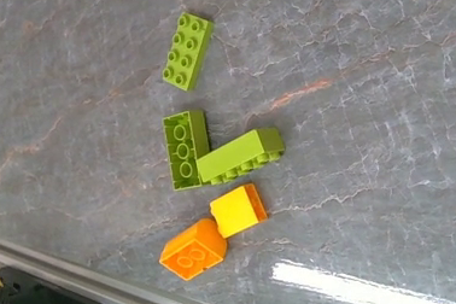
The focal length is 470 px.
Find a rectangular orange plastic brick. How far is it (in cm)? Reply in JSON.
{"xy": [199, 247], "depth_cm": 38.4}
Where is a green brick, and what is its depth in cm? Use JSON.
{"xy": [257, 147], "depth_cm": 34.6}
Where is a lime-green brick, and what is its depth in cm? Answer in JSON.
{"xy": [185, 133], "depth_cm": 39.9}
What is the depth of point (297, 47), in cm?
36.1
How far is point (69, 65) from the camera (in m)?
0.524
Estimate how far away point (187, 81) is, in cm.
41.2
